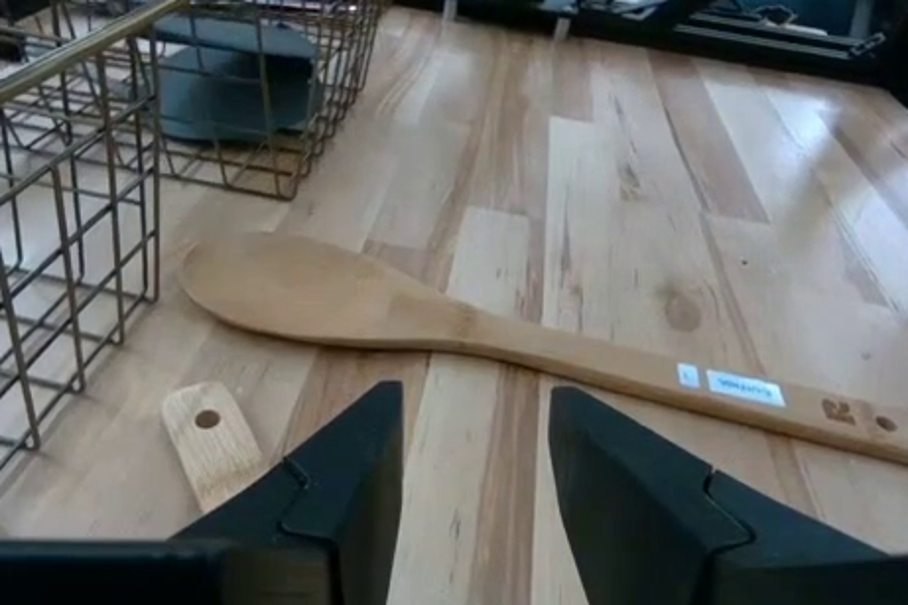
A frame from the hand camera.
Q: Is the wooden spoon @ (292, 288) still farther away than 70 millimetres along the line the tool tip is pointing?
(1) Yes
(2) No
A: 1
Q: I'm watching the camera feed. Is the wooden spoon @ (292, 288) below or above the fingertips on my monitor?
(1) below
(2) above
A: 2
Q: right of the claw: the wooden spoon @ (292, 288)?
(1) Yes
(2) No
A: 2
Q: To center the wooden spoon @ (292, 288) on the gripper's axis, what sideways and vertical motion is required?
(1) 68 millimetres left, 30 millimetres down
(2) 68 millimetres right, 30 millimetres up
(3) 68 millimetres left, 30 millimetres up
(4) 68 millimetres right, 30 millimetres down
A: 1
